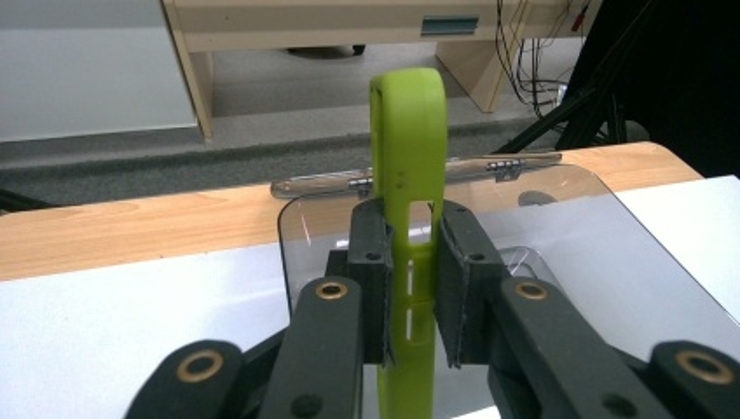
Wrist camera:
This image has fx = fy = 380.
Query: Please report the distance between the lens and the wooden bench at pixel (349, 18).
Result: 123.0 centimeters
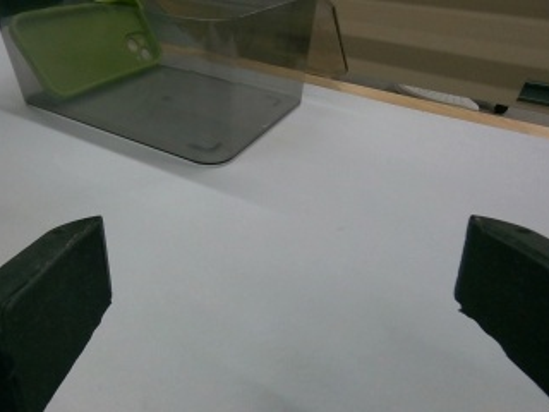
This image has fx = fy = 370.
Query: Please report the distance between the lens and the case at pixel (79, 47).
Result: 25.6 centimeters
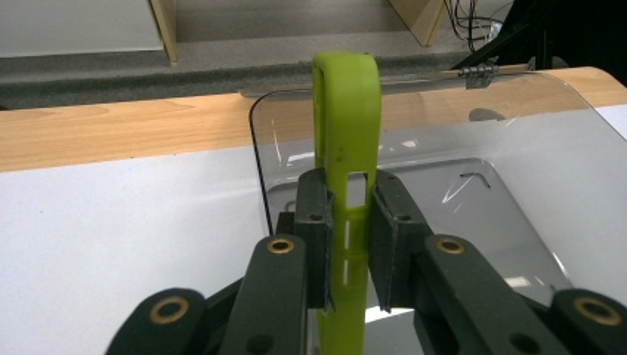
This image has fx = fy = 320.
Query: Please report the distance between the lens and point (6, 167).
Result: 28.0 centimeters
